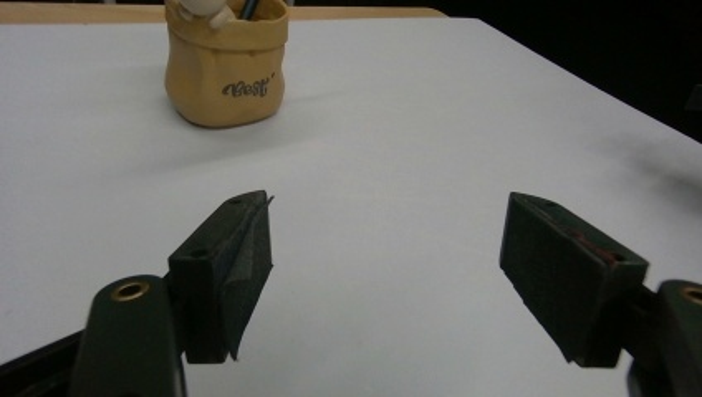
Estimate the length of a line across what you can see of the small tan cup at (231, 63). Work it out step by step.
True span: about 7.5 cm
Opposite edges: (168, 63), (280, 63)
Span in the image = 280 - 168 = 112 px
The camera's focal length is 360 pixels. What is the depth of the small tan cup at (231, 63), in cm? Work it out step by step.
Depth = focal length * true span / span in the image = 360 * 7.5 / 112 = 24.1 cm
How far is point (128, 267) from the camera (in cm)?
16.6
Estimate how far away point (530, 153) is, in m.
0.34
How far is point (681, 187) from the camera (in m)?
0.37
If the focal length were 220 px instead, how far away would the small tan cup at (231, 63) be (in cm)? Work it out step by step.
Depth = focal length * true span / span in the image = 220 * 7.5 / 112 = 14.7 cm
